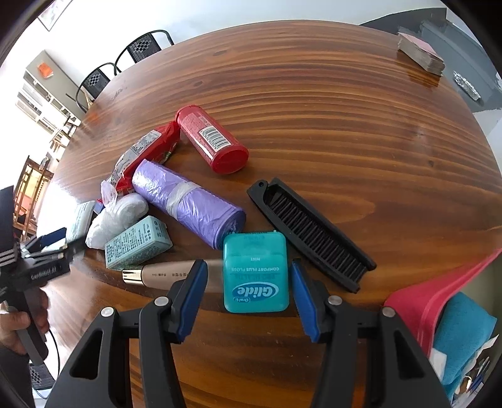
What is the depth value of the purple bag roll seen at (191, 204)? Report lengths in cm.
approx. 12.5 cm
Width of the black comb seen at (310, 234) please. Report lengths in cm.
approx. 2.7 cm
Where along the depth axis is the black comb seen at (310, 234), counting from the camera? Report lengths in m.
approx. 0.117 m
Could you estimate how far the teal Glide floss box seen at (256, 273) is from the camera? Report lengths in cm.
approx. 10.7 cm
